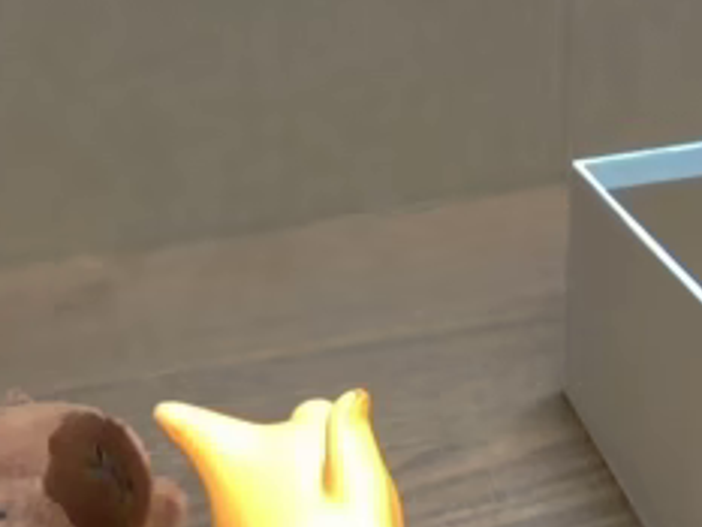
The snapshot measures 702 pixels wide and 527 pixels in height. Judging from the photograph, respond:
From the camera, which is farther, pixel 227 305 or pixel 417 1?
pixel 417 1

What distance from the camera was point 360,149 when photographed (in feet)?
1.989

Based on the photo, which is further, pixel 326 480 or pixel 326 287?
pixel 326 287

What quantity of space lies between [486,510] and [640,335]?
0.275 feet

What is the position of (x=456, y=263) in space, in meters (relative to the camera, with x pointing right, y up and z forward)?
(0.055, -0.001, 0.547)

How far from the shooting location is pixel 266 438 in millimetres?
308

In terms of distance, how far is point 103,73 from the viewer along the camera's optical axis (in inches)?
21.93

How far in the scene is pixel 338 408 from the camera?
32.2 cm

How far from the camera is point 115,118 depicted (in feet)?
1.867

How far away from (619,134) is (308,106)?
0.628 ft

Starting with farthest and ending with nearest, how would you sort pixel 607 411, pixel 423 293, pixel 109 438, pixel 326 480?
pixel 423 293, pixel 607 411, pixel 326 480, pixel 109 438

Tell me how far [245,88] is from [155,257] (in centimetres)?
11.3

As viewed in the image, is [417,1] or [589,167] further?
[417,1]

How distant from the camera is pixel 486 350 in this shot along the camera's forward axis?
46.4 cm

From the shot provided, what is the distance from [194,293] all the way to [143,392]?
0.103 meters

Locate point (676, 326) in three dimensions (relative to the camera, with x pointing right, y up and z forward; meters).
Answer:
(0.094, -0.020, 0.305)

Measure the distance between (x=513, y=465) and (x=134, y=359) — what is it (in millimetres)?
199

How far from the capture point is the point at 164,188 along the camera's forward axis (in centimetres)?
59.3

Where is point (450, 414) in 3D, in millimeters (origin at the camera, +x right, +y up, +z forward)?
(41, -64, 419)

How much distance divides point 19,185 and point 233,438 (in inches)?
12.92

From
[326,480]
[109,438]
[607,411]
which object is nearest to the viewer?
[109,438]

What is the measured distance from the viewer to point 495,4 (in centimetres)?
58.5

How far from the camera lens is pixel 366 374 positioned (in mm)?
452
